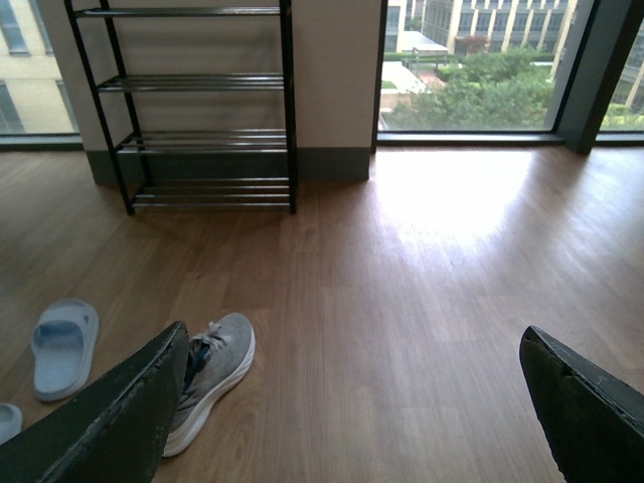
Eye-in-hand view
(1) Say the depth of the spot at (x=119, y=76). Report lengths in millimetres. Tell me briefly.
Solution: Seen from the camera, the spot at (x=119, y=76) lies at a depth of 1135 mm.
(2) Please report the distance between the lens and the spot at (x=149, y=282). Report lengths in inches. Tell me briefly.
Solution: The range from the camera to the spot at (x=149, y=282) is 35.6 in.
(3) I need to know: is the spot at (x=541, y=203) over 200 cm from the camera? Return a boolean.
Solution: False
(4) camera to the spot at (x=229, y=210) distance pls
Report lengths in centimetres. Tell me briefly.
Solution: In camera coordinates, the spot at (x=229, y=210) has a depth of 118.8 cm.
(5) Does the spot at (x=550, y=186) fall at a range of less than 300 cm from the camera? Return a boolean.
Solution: True
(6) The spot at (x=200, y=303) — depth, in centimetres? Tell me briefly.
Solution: The distance from the camera to the spot at (x=200, y=303) is 84.3 cm.
